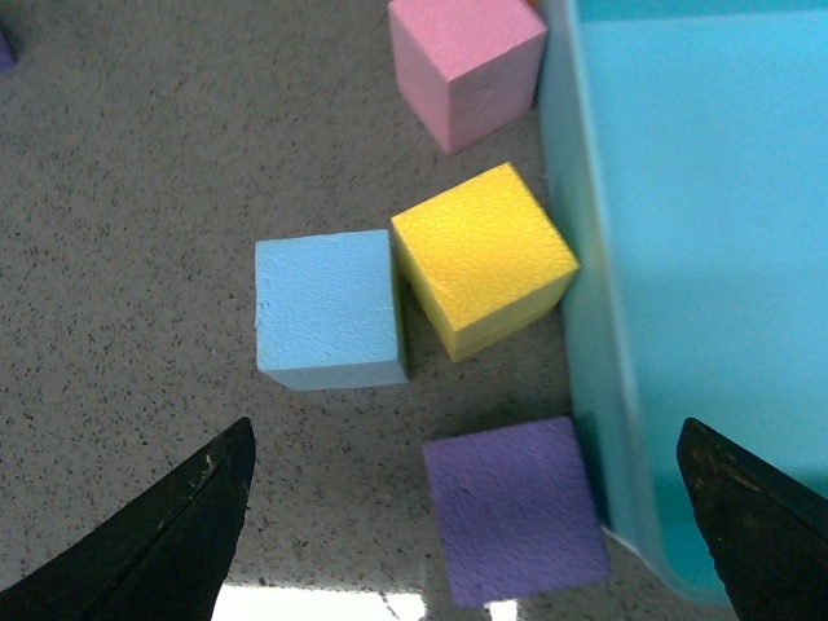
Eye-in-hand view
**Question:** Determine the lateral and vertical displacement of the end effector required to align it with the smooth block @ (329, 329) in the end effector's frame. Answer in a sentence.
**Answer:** It's 4.3 cm left and 4.0 cm down in the gripper's frame.

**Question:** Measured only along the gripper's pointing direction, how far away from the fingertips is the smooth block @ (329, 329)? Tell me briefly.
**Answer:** Approx. 10.4 cm.

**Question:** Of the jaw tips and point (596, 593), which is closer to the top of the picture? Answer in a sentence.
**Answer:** The jaw tips are nearer the top of the picture than point (596, 593).

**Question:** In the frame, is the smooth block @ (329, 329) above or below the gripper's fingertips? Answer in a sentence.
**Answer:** In the frame, the smooth block @ (329, 329) is above the gripper's fingertips.

